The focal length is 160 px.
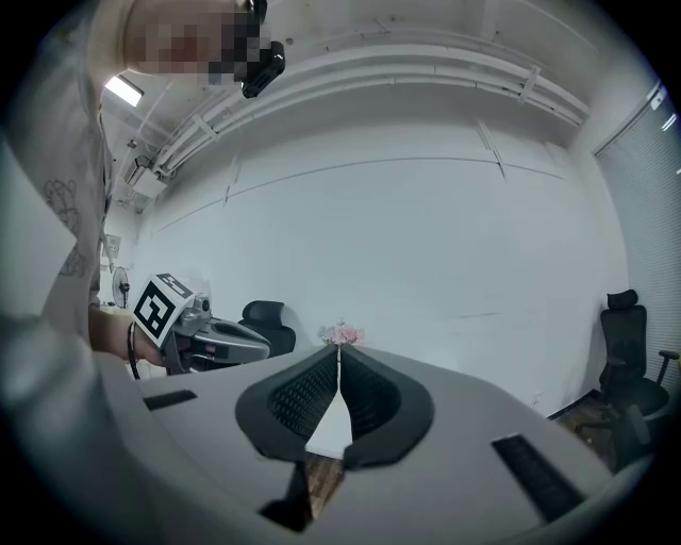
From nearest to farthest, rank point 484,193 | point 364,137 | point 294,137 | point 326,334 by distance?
point 326,334, point 484,193, point 364,137, point 294,137

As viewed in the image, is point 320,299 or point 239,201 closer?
point 320,299

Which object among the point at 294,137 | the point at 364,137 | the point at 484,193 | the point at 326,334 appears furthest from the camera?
the point at 294,137

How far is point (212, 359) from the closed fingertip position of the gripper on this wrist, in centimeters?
20.6

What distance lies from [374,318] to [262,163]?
66.48 inches

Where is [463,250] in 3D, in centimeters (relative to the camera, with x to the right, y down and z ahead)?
(72.7, -11.1, 82.5)

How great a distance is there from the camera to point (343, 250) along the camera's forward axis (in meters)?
1.001

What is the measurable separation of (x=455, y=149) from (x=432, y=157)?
232 mm

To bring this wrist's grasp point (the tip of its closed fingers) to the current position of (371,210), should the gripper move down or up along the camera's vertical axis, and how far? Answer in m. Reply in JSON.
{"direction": "up", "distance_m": 0.431}

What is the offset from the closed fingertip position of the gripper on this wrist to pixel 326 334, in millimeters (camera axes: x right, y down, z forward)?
(-66, 261, 632)

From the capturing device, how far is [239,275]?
118.8cm

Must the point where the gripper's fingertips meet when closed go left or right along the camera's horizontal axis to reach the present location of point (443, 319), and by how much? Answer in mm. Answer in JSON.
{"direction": "right", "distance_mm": 587}

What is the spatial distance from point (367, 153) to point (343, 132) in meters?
0.369

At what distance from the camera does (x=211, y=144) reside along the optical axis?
1.605m

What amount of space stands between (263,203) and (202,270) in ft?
3.089

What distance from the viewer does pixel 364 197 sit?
1013 mm

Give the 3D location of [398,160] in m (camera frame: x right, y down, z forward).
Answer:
(0.410, -0.783, 0.994)

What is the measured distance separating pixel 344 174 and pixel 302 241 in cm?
57.7

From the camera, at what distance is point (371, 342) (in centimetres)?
88.8

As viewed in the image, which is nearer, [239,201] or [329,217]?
[329,217]

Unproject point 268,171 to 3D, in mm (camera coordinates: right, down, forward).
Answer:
(-664, -891, 1272)

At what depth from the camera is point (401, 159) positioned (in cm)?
98.9

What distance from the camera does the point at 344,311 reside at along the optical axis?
0.951 meters

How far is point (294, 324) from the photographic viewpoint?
1019 mm

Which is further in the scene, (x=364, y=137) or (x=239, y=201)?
(x=239, y=201)

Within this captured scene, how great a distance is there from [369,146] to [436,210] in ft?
2.348

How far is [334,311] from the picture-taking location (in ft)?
3.166
